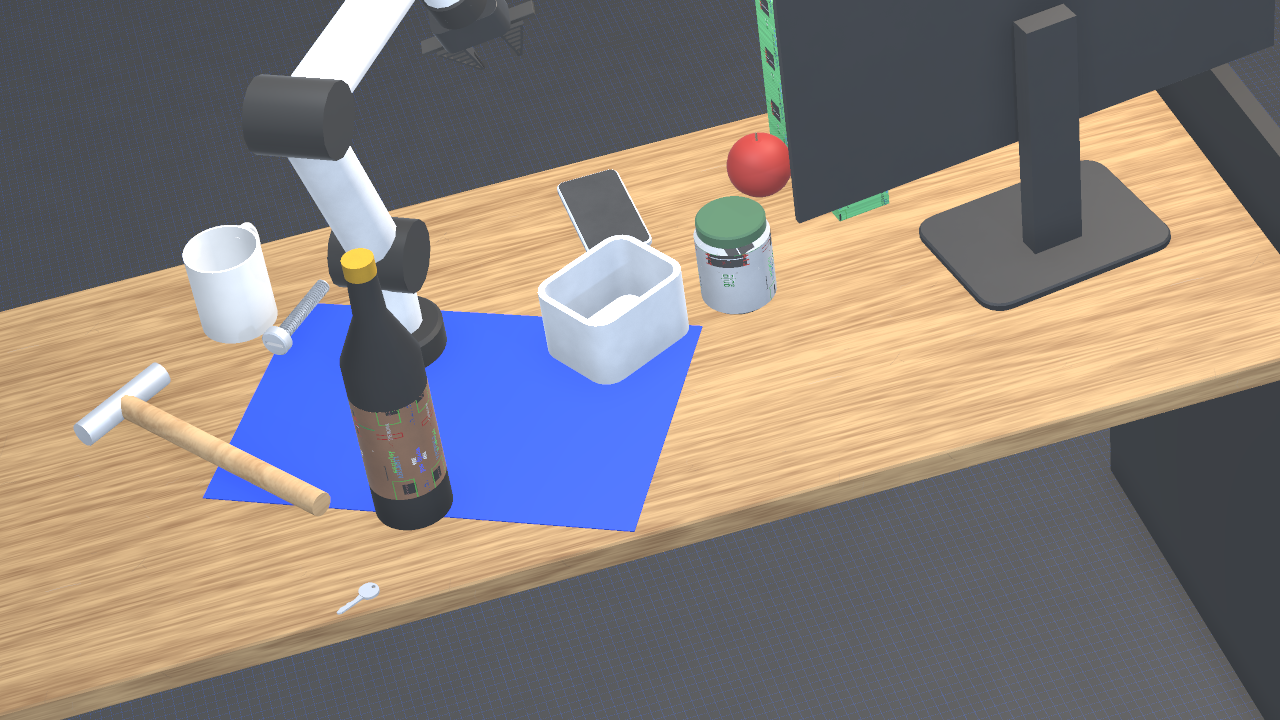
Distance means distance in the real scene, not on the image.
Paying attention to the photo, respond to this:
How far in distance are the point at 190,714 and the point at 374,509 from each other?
0.896 m

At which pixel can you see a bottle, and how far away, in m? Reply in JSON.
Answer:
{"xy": [391, 406], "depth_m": 2.626}

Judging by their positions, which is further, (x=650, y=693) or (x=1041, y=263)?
(x=650, y=693)

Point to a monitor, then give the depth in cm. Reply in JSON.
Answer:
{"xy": [986, 94], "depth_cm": 280.2}

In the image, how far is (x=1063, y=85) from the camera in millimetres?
2800

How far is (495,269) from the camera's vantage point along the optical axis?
3020 mm

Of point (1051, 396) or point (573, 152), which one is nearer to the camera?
point (1051, 396)

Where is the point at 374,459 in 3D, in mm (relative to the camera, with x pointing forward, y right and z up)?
(2675, -248, -93)

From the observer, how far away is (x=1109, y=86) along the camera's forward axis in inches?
112.75

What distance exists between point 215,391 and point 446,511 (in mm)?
330

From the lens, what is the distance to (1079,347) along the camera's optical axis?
2813 mm

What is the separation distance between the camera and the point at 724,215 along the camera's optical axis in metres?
2.877

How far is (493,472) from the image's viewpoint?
277.4 centimetres

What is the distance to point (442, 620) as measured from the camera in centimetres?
361.8

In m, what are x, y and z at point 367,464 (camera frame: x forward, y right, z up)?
(2.691, -0.256, -0.098)

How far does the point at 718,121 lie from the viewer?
172.06 inches

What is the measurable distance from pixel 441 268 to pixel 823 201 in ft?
1.513

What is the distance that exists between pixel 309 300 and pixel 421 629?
0.750 m

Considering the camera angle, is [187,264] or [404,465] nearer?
[404,465]
